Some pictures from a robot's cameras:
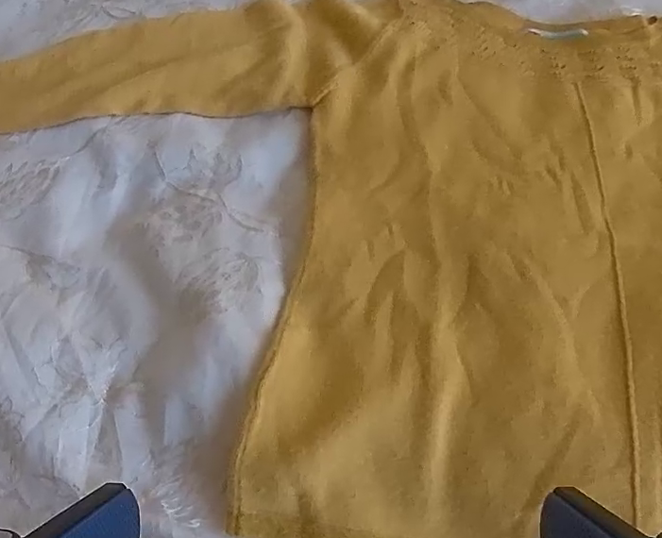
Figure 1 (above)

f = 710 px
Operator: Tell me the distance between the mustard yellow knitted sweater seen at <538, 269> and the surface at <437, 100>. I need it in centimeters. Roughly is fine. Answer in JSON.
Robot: {"estimate_cm": 16}
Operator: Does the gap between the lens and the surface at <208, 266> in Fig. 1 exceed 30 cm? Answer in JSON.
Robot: {"estimate": true}
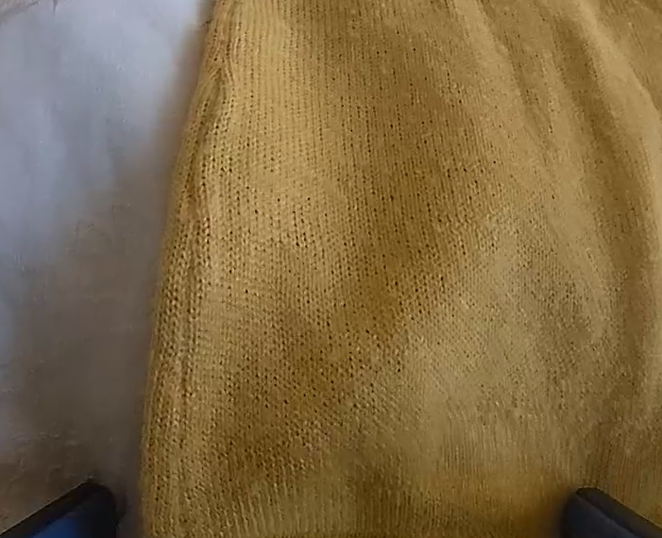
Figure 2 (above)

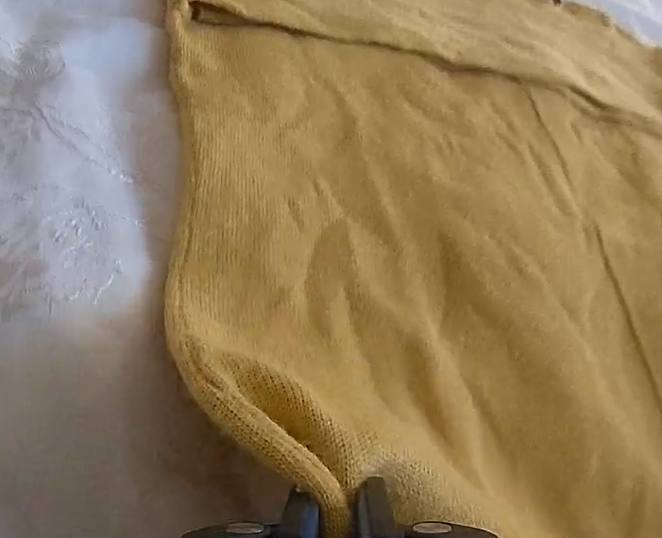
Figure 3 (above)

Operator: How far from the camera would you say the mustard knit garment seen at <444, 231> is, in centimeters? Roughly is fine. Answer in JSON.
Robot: {"estimate_cm": 28}
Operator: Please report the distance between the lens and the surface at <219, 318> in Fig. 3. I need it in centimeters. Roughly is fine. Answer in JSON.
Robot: {"estimate_cm": 21}
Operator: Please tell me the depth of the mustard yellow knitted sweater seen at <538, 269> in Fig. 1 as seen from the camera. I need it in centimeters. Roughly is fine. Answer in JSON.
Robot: {"estimate_cm": 41}
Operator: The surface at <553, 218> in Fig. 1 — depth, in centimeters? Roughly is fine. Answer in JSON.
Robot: {"estimate_cm": 44}
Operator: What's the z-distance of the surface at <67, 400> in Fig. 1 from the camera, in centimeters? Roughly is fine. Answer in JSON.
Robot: {"estimate_cm": 36}
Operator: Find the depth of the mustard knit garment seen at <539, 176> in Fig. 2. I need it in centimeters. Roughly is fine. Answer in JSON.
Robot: {"estimate_cm": 14}
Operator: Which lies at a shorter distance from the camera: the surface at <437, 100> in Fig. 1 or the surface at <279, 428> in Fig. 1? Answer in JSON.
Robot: {"estimate": "surface at <279, 428> in Fig. 1"}
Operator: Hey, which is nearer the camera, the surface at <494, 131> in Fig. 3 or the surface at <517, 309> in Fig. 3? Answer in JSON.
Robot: {"estimate": "surface at <517, 309> in Fig. 3"}
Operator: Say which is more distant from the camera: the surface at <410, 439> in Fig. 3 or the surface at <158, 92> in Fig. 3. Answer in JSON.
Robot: {"estimate": "surface at <158, 92> in Fig. 3"}
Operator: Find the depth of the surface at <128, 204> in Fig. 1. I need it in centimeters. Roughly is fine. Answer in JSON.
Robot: {"estimate_cm": 45}
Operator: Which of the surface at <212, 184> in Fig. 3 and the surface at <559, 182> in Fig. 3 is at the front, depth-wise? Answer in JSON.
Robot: {"estimate": "surface at <212, 184> in Fig. 3"}
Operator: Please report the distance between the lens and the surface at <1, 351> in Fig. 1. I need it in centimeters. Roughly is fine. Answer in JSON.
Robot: {"estimate_cm": 37}
